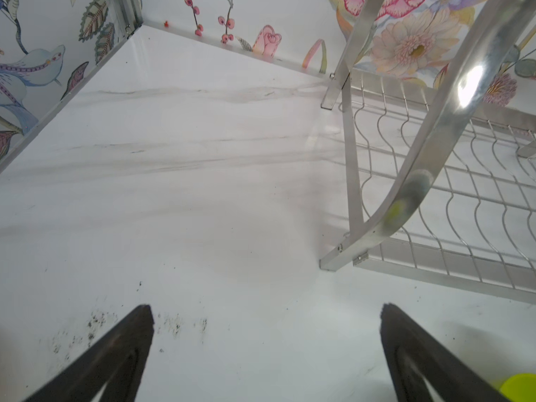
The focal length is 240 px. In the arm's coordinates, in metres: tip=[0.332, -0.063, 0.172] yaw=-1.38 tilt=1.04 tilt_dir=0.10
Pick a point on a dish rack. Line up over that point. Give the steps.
Dish rack: at (471, 216)
Where the gripper would land: (239, 337)
Error right in the image ≈ 0.331 m
Error up in the image ≈ 0.141 m
Image right, in the arm's axes = (cos(yaw), sin(yaw)) = (cos(-1.38), sin(-1.38)) = (0.190, -0.982)
Image up, in the arm's axes = (-sin(yaw), cos(yaw)) = (0.982, 0.190)
Move = error right × image right + error up × image up = 0.331 × (0.190, -0.982) + 0.141 × (0.982, 0.190) = (0.201, -0.298) m
Target = tip + move = (0.332, -0.063) + (0.201, -0.298) = (0.533, -0.361) m
Length of the move = √(0.201² + (-0.298)²) = 0.359 m
Lined up already (within 0.02 m)? 0.359 ≥ 0.02, so no
